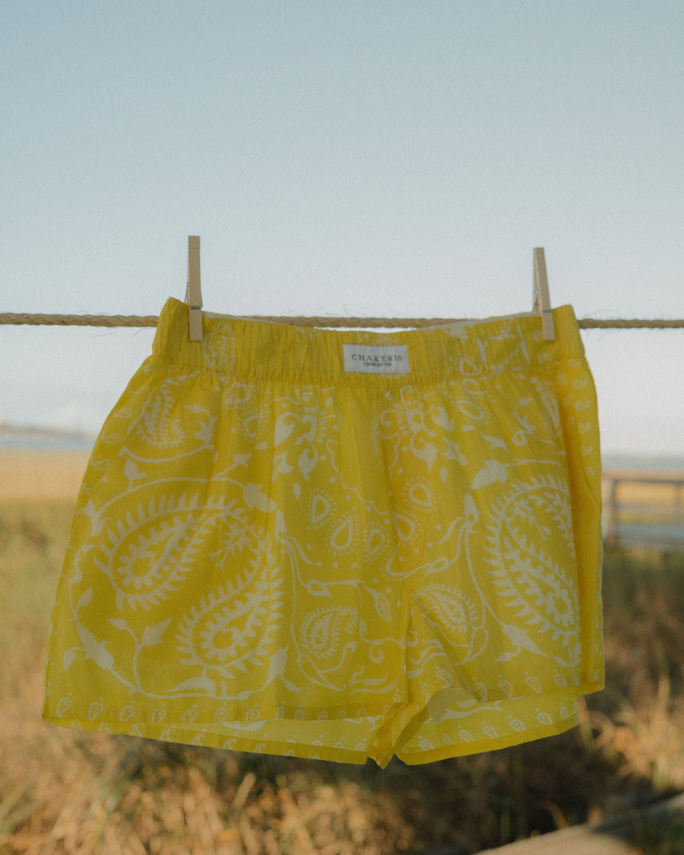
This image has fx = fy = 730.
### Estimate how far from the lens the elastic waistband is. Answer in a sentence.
The camera is 21.2 inches from the elastic waistband.

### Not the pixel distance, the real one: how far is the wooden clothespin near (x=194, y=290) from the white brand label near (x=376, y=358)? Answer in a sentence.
It's about 5.5 inches.

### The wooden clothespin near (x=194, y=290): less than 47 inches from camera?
yes

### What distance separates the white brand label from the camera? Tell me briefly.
Maybe 21.2 inches.

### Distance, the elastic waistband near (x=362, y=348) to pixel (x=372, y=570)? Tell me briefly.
6.4 inches or so.

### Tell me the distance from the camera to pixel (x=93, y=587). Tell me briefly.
Roughly 18.1 inches.

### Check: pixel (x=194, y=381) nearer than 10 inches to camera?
no

